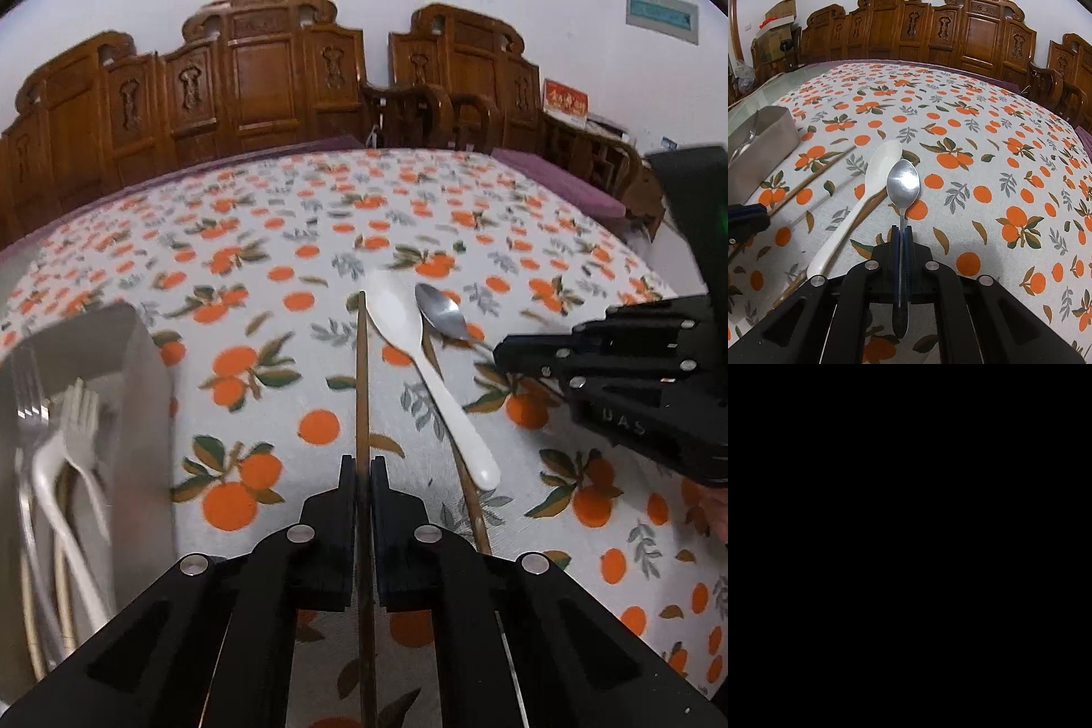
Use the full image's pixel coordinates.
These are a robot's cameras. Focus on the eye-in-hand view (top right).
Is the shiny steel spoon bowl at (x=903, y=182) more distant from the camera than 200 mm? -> no
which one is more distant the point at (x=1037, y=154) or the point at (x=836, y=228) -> point at (x=1037, y=154)
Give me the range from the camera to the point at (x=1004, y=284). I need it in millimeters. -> 110
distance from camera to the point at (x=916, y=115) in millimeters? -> 255
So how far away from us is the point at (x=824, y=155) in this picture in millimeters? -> 195
